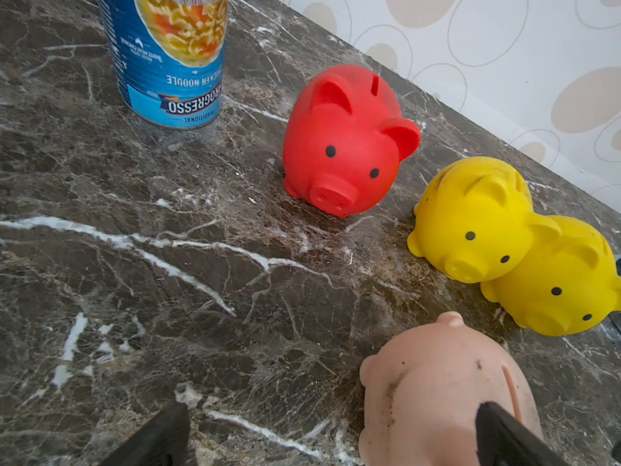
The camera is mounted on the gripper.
Prompt: How far is the red piggy bank at <352, 138> from the end effector fingertips in centimeters? Answer in a sentence.
Response: It measures 16.8 centimetres.

Prompt: Before grasping the pig at <480, 227>, what lateral and vertical alignment move is needed in centimeters? Reply in plain English.
Response: 12.4 centimetres to the right and 0.1 centimetres up, then it's aligned.

Prompt: The pale pink piggy bank at <440, 370>: how far in front of the fingers, along the direction the hand points in centimeters? Tell me briefly.
Response: Looks like 5.1 centimetres.

